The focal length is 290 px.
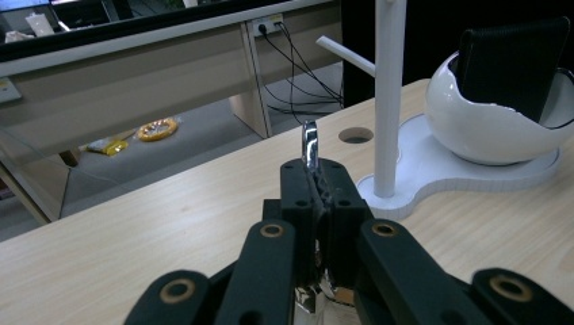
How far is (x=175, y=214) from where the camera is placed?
336 mm

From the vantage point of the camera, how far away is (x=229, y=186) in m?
0.370

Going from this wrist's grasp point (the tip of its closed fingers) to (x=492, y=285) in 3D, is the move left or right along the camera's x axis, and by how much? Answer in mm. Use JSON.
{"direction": "right", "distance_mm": 31}

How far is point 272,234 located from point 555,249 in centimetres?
27.6

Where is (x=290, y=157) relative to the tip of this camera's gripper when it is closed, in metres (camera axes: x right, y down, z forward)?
(-0.005, -0.014, 0.292)

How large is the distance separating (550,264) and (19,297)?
0.449 metres

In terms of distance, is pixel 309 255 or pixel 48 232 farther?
pixel 48 232

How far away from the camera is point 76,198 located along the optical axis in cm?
172.0

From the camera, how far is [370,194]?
0.296 meters

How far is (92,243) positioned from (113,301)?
95 mm

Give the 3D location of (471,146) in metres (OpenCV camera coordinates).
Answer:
(0.183, -0.016, 0.289)

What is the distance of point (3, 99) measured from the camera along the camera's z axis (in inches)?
47.92

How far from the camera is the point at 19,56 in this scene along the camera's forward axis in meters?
0.843

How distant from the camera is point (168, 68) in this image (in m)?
1.480

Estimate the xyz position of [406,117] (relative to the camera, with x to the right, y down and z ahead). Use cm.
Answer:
(18.6, -7.1, 45.7)

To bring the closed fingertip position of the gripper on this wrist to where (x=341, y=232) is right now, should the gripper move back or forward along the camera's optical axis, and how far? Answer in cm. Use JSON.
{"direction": "back", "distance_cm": 3.3}

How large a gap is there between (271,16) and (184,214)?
151.5 cm

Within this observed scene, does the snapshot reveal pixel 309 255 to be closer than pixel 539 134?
Yes

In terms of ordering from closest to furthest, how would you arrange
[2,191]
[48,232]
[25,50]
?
[48,232], [25,50], [2,191]

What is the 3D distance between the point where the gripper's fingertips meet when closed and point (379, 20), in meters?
0.156

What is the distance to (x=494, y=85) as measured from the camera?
28.5 cm

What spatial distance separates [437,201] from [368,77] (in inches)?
53.36

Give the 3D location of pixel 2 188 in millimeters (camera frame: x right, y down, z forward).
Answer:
(-1748, 160, 1790)

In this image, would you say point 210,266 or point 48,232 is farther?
point 48,232

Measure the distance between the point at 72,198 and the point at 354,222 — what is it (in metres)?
2.099

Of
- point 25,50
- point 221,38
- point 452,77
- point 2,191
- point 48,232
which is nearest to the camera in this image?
point 452,77

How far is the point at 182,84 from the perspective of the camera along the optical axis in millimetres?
1550
